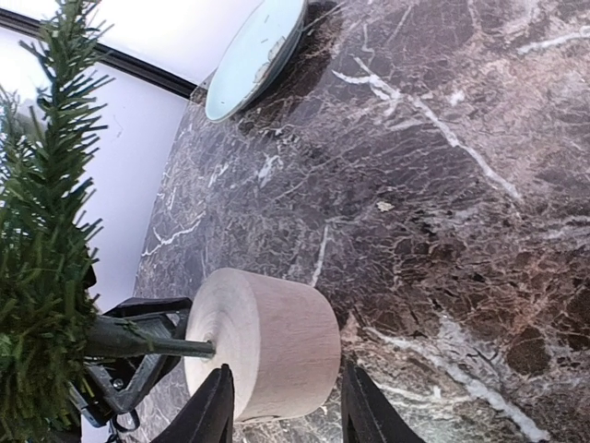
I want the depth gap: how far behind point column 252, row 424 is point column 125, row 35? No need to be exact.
approximately 31cm
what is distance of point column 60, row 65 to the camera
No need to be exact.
approximately 9cm
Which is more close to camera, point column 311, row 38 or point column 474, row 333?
point column 474, row 333
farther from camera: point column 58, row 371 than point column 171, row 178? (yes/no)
no
